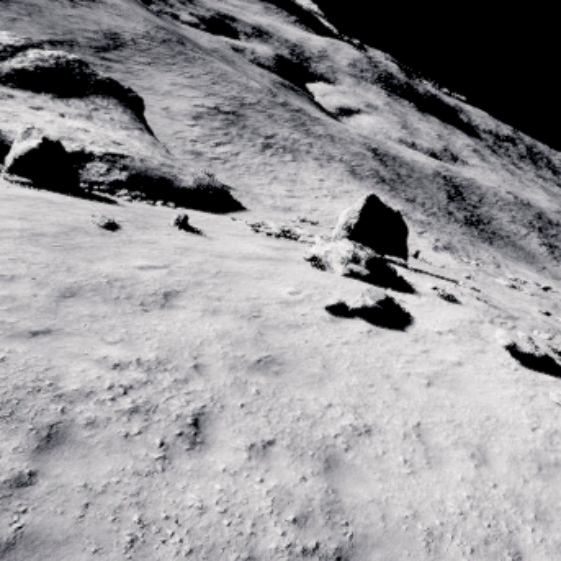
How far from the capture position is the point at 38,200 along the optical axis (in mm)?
15727

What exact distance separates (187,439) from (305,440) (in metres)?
1.99

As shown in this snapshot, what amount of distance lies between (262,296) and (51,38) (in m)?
62.0

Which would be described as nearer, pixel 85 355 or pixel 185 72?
pixel 85 355

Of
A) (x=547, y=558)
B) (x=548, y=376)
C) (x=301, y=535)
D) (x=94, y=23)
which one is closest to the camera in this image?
(x=301, y=535)

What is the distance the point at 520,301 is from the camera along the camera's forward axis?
27801 mm

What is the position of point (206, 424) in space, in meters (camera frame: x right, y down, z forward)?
(-1.14, 2.20, 7.97)

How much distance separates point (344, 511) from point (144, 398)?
3.35 m

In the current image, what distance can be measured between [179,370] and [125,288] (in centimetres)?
313

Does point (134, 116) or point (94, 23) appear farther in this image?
point (94, 23)

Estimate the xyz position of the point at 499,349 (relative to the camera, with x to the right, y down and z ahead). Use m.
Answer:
(5.58, 1.76, 13.77)

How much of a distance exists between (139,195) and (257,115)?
50.7 m

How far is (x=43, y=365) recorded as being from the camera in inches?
306

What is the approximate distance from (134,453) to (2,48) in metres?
42.0

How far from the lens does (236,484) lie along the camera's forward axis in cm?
712

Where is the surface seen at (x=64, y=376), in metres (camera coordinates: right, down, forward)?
(-3.26, 1.45, 7.71)

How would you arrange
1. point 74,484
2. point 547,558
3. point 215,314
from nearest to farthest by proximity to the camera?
1. point 74,484
2. point 547,558
3. point 215,314

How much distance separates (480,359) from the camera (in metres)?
13.0

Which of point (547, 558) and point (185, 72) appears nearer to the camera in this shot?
point (547, 558)

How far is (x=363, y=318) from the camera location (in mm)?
13569

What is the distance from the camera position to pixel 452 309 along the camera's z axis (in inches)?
612

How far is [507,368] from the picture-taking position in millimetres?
12839

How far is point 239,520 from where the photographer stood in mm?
6609
